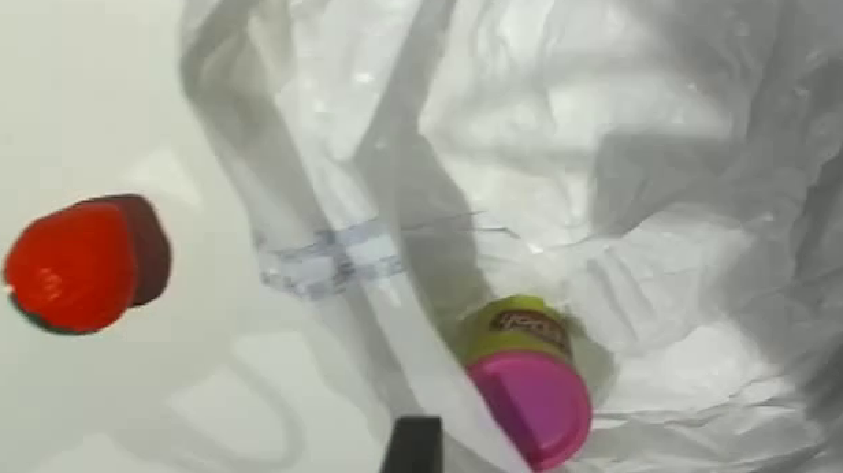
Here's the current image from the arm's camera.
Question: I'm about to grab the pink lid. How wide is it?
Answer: 3.2 centimeters.

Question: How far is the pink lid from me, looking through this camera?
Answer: 34.5 centimeters.

